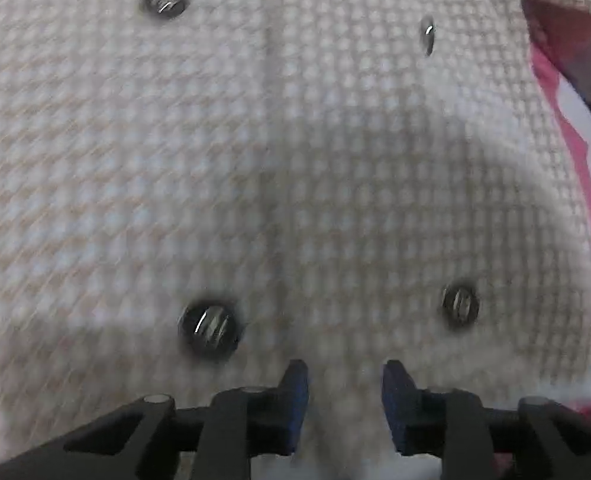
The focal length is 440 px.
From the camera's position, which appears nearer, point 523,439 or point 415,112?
point 523,439

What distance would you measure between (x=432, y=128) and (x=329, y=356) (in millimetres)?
139

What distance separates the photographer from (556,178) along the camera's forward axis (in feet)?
0.920

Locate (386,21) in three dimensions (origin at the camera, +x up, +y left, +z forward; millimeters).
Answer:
(138, -53, 249)

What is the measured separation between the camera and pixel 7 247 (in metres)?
0.151

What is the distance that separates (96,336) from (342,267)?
11.2 cm

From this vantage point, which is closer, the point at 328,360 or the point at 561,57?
the point at 328,360

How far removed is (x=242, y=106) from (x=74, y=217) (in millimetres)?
95

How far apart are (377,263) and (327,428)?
0.266 ft

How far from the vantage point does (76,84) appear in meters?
0.178

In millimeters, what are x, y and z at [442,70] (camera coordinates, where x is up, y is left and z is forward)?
(112, -92, 262)

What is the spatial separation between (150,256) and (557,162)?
11.12 inches

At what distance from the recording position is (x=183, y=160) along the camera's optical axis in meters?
0.192

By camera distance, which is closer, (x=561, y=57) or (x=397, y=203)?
(x=397, y=203)

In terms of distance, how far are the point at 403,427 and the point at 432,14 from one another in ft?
0.969

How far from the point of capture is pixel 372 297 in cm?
20.4

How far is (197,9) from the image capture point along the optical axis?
0.215 meters

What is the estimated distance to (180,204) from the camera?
7.34 inches

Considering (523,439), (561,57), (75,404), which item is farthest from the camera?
(561,57)

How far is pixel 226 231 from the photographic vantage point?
0.631 feet

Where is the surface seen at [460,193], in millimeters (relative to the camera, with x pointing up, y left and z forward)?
(27, -92, 234)

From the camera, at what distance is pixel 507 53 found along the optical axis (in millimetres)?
293

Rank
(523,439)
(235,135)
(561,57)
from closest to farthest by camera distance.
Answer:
(523,439) < (235,135) < (561,57)
